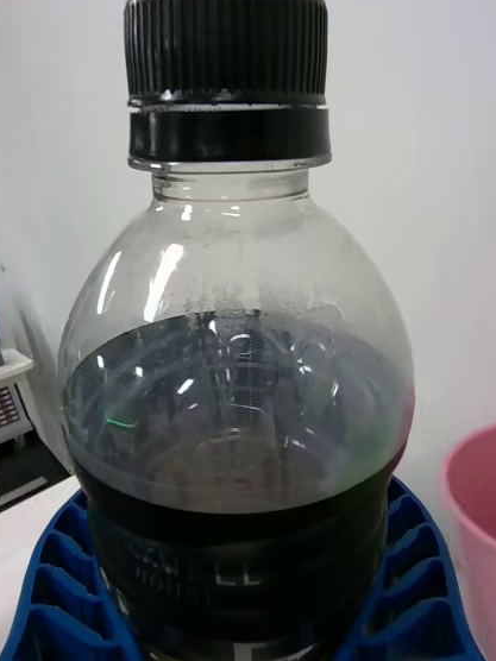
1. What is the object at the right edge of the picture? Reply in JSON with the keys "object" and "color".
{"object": "cup-like container", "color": "pink"}
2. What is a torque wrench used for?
It is used to tighten a bolt or nut to a set torque.
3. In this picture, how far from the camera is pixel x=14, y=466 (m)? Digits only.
2.784
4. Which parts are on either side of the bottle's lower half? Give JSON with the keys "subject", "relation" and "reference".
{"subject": "blue ribbed gripper fingers", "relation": "on either side of", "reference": "lower half of the bottle"}
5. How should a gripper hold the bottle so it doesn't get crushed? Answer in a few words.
Grip gently and keep it upright.
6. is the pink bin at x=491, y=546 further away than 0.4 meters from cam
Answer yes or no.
No.
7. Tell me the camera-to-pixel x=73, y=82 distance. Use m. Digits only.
0.843
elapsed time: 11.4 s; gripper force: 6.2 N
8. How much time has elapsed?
The elapsed time is 11.4 s.
